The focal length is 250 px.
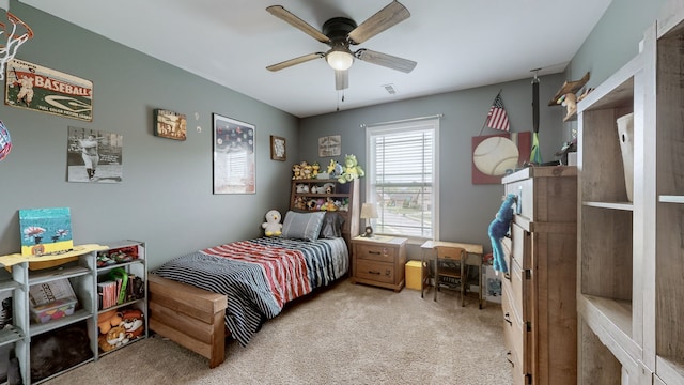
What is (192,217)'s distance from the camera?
2.88 meters

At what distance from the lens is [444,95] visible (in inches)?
133

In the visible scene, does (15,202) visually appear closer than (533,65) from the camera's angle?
Yes

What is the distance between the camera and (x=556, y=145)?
2809 mm

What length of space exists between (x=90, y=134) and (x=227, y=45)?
4.51 ft

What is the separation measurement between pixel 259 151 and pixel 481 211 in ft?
10.3

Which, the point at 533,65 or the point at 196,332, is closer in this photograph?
the point at 196,332

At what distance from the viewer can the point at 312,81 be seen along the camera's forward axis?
9.89 feet

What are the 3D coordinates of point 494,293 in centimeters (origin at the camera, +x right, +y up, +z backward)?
(173, -115, -286)

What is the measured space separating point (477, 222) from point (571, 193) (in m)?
2.16

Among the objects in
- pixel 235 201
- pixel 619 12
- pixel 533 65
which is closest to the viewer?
pixel 619 12

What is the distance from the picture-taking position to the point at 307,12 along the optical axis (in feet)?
6.03

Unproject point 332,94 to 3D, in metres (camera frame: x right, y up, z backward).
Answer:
(-0.12, 1.34, -3.44)

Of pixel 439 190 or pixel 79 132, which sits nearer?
pixel 79 132

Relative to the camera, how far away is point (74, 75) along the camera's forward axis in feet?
6.60

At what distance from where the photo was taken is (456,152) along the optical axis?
10.9ft

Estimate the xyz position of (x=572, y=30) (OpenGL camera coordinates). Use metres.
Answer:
(1.85, 1.30, -2.02)

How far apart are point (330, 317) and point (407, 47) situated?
2710mm

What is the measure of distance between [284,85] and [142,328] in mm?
2883

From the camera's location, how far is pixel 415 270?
3311mm

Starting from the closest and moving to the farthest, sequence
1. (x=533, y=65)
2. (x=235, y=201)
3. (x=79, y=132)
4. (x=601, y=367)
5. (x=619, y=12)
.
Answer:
(x=601, y=367)
(x=619, y=12)
(x=79, y=132)
(x=533, y=65)
(x=235, y=201)

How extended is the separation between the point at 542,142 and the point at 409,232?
1.91m

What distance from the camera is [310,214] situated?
3.67m
